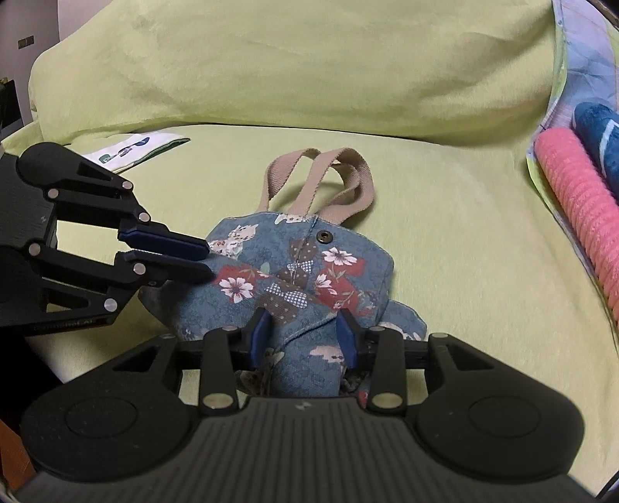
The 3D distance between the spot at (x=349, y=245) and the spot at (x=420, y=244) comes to 9.7 centimeters.
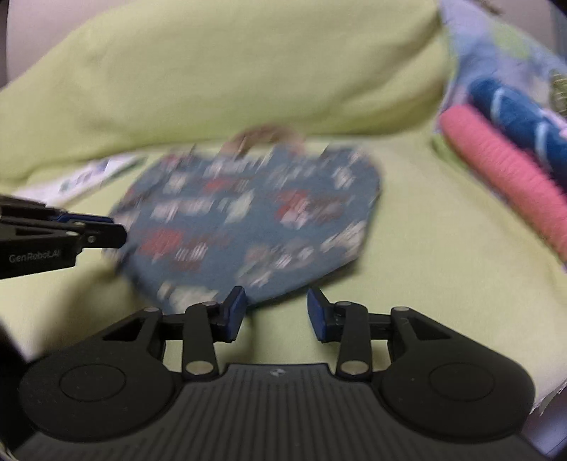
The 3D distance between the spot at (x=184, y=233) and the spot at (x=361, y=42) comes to 51.9 centimeters.
